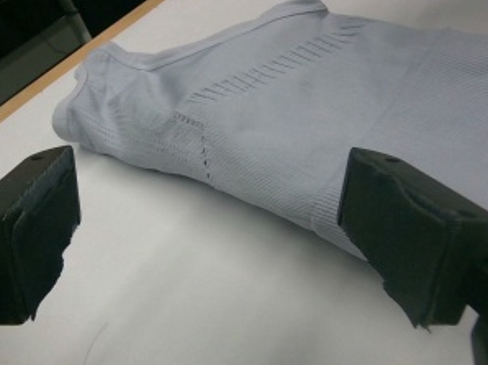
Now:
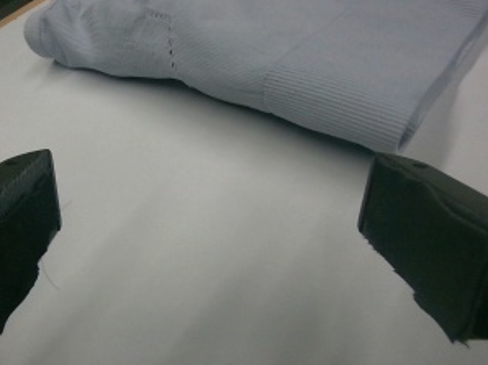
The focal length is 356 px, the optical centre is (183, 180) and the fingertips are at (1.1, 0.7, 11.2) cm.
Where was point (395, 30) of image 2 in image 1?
[448, 133]
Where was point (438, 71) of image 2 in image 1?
out of view
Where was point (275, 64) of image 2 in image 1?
[323, 192]
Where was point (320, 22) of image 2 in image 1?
[363, 125]
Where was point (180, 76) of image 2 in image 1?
[216, 185]
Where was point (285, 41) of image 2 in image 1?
[330, 159]
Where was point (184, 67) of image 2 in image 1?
[220, 181]
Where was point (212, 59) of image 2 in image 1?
[251, 178]
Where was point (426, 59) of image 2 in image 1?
out of view
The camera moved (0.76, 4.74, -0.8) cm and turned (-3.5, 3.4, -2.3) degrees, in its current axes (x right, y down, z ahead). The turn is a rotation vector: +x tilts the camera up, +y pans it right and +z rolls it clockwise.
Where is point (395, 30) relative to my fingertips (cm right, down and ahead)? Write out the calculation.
In image 1: (448, 133)
Lens distortion: small
Without the rotation = (448, 133) rotated by (3.5, -3.4, 2.3) degrees = (421, 123)
Parallax in y = 123 - 30 = 93 px
Pixels from centre = 123 - 180 = -57 px
Depth = (focal length × move down - pixels from centre × move ahead) / parallax = (356 × 4.74 - (-57) × (-0.8)) / 93 = (1687.44 - 45.6) / 93 = 1641.84 / 93 = 17.7 cm
Right of the camera = (x - centre x) × depth / focal length = (395 - 183) × 17.7 / 356 = 10.5 cm
Down from the camera = (y - centre y) × depth / focal length = (30 - 180) × 17.7 / 356 = -7.5 cm
Offset = (right, down, depth) - fingertips = (10.5, -7.5, 17.7) - (1.1, 0.7, 11.2) = (9.4, -8.2, 6.5) cm
Would closing now pinch that exact spot? no
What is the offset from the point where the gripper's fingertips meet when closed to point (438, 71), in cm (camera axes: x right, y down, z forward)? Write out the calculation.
In image 1: out of view, so can't triangulate
Depth ≈ 15.4 cm
Right of the camera ≈ 11.2 cm
Down from the camera ≈ -4.8 cm
Offset = (right, down, depth) - fingertips = (11.2, -4.8, 15.4) - (1.1, 0.7, 11.2) = (10.1, -5.5, 4.2) cm
Would closing now pinch that exact spot? no
